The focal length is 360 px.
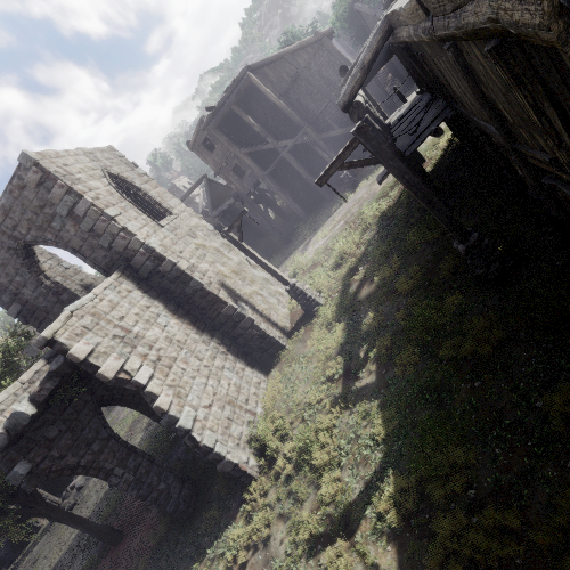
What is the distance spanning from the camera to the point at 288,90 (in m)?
27.3

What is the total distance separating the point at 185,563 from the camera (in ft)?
34.6

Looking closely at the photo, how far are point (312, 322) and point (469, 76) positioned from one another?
10.8 metres

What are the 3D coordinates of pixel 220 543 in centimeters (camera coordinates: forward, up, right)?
(997, -700, -173)

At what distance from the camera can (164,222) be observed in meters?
15.7

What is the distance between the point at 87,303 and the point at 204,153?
19.8 metres

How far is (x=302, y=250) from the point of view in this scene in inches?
943

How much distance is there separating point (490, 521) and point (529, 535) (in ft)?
2.14

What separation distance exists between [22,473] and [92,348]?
3622 mm

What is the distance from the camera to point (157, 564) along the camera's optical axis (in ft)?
37.9

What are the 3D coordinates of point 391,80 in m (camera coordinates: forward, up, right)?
(32.35, 18.37, 9.62)

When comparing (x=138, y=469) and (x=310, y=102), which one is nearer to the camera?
(x=138, y=469)

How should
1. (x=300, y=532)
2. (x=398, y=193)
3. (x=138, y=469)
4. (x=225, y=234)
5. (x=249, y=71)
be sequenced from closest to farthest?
(x=300, y=532) → (x=138, y=469) → (x=225, y=234) → (x=398, y=193) → (x=249, y=71)

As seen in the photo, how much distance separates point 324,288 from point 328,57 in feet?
62.5

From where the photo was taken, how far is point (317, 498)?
8.38 metres

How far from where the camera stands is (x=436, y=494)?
608 centimetres

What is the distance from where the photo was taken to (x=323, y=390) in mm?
11481

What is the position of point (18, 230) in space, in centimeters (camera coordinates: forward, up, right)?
(1355, 193, -947)

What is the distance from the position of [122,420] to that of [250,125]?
81.4 ft

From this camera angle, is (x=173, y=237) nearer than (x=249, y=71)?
Yes

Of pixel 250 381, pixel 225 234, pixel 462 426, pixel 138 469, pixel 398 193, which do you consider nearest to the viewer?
pixel 462 426

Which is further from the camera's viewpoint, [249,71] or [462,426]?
[249,71]

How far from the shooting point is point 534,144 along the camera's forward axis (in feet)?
17.8
